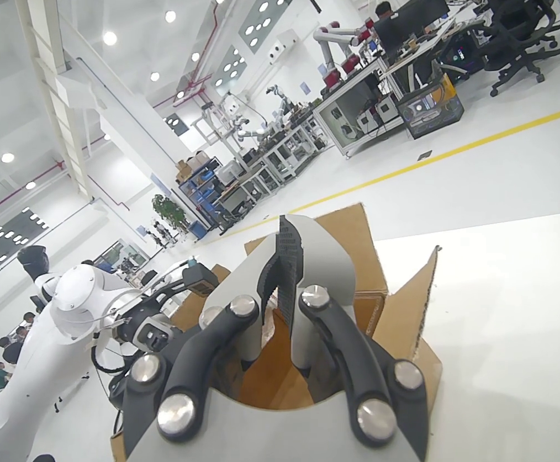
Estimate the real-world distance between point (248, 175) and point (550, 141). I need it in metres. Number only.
5.16

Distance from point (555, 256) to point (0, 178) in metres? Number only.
9.90

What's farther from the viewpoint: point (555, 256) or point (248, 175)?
point (248, 175)

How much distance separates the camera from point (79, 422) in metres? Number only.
2.68

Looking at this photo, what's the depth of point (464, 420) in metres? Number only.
0.30

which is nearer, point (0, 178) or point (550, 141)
point (550, 141)

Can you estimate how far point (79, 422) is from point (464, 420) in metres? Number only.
3.86

